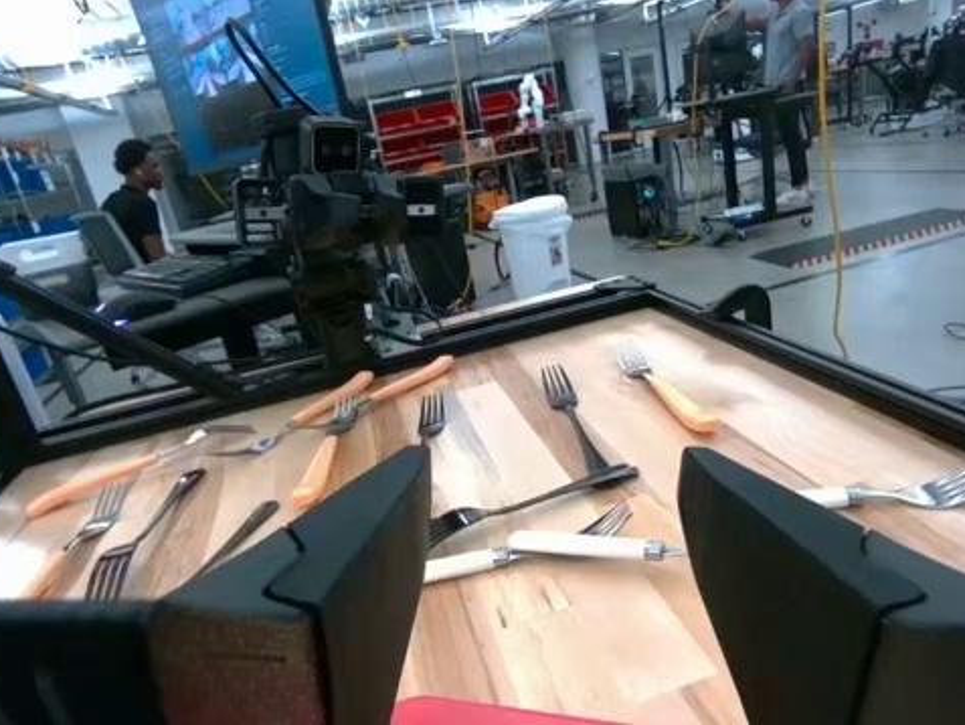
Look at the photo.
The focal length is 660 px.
[request] If we want the fork at (943, 493) and the white handle at (531, 541) less likely to touch, which way should the fork at (943, 493) be nudged sideways in the picture, left or right?
[reply] Right
[request] From the camera's view, if a tape measure were pulled out from the fork at (943, 493) to reach the gripper, which way would it extend, right or left?
[reply] Left
